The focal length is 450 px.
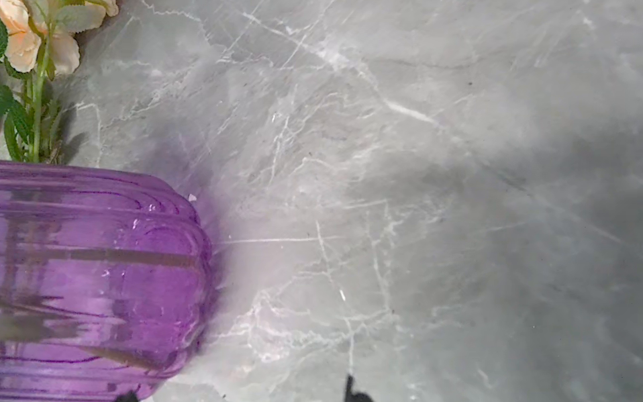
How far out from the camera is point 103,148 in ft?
0.944

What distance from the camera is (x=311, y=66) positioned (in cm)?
22.0

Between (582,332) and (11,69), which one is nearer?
(582,332)

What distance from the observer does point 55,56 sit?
0.988ft

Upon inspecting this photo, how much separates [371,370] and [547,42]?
0.424 feet

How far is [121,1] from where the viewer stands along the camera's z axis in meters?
0.310

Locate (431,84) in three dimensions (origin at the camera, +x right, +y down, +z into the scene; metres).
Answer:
(0.043, -0.045, 0.192)

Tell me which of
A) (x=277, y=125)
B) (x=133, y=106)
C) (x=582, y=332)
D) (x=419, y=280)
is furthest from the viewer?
(x=133, y=106)

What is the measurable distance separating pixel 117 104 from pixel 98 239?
0.143 m

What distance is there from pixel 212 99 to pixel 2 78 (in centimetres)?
19.5

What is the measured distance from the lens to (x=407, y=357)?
17.9 centimetres

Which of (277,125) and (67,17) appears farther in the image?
(67,17)

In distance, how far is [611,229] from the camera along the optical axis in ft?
0.522

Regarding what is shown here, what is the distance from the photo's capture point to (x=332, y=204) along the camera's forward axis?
7.97 inches

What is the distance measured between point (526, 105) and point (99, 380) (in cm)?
19.5

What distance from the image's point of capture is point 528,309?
0.165 meters

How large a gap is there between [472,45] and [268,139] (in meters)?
0.097

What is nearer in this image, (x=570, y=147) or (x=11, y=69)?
(x=570, y=147)

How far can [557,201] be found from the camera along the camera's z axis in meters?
0.167

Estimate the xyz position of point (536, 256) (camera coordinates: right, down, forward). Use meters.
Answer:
(0.068, 0.016, 0.167)

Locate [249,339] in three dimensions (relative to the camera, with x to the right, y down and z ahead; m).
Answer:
(-0.034, 0.059, 0.211)

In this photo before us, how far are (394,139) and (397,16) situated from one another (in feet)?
0.175

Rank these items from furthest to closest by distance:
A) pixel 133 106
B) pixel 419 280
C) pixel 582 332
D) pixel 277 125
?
1. pixel 133 106
2. pixel 277 125
3. pixel 419 280
4. pixel 582 332
